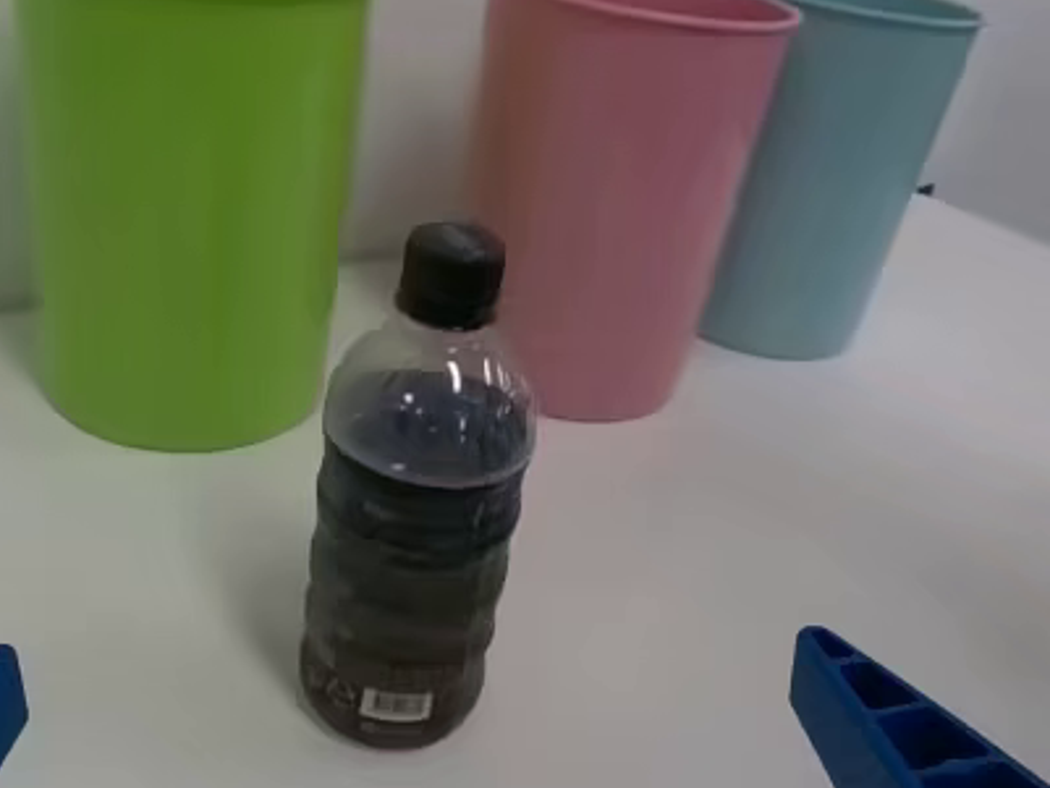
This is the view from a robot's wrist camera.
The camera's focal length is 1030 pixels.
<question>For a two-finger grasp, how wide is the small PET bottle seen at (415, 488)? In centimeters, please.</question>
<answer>6.5 centimeters.</answer>
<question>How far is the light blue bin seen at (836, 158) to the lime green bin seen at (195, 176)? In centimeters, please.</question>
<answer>38.5 centimeters.</answer>
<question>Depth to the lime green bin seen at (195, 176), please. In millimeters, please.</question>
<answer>435 millimeters.</answer>
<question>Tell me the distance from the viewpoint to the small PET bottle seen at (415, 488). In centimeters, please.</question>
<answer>30.7 centimeters.</answer>
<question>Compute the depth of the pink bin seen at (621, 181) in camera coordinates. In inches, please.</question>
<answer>19.9 inches.</answer>
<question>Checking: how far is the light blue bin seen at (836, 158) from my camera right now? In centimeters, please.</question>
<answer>60.6 centimeters.</answer>
